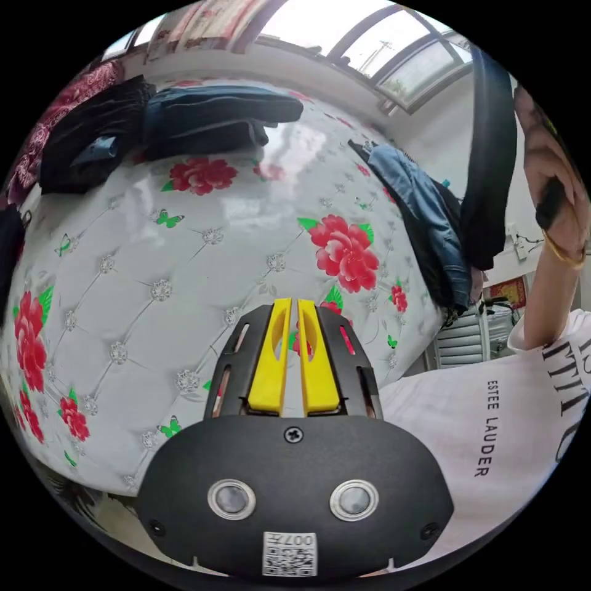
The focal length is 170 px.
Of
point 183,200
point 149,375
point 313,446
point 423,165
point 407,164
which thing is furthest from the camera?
point 423,165

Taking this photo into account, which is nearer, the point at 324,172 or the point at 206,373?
the point at 206,373

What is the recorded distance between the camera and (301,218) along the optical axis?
0.337m

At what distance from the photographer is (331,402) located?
0.201 ft

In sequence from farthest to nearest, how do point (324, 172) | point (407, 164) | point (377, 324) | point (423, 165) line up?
point (423, 165) → point (407, 164) → point (324, 172) → point (377, 324)

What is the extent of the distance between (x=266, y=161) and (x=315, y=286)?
338 millimetres

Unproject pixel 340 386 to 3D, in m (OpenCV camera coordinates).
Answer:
(0.018, 0.037, 0.066)

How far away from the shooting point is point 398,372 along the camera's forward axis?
13.96 inches

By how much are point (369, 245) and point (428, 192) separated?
1.624 ft

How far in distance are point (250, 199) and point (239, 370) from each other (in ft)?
1.073

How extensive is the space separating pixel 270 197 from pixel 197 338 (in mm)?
296

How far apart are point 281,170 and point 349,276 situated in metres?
0.309

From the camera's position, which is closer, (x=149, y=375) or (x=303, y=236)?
(x=149, y=375)

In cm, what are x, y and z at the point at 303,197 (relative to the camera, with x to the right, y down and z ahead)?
(1.3, -23.5, 35.8)

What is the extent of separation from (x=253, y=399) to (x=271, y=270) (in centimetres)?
23.8

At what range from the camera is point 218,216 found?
0.263 metres

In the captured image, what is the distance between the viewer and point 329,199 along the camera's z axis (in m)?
0.396

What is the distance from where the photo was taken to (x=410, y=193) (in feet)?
1.774

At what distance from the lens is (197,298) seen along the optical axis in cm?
22.2

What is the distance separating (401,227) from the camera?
1.765ft

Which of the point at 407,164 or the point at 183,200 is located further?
the point at 407,164

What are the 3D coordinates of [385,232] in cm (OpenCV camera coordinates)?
(27.2, -20.6, 46.8)

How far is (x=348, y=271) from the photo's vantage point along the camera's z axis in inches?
13.91
